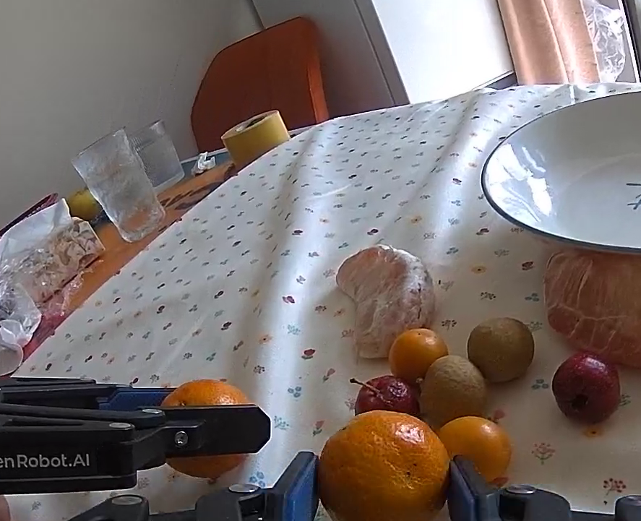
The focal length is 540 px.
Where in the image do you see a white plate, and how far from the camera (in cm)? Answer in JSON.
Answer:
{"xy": [588, 177], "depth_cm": 30.7}

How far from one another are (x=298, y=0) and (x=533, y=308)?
3.940 feet

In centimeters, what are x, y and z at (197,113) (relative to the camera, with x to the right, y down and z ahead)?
(-34.8, -41.5, 145.4)

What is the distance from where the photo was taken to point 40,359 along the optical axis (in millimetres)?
440

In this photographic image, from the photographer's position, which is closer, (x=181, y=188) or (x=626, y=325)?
(x=626, y=325)

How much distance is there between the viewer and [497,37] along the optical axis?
46.43 inches

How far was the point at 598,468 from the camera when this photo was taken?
15.3cm

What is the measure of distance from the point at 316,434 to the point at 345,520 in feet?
0.357

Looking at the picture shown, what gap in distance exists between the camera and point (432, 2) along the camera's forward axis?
3.549 ft

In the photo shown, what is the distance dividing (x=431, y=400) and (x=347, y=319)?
10.1 centimetres

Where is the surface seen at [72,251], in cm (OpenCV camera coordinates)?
(-31.3, -2.0, 63.1)

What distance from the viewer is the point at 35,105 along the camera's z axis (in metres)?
1.247

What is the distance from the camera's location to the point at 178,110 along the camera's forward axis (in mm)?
1448

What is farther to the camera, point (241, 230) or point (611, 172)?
point (241, 230)

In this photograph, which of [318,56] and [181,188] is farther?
[318,56]

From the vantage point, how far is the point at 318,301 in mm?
323

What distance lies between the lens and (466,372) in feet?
0.631

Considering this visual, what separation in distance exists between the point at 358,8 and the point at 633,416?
1075mm
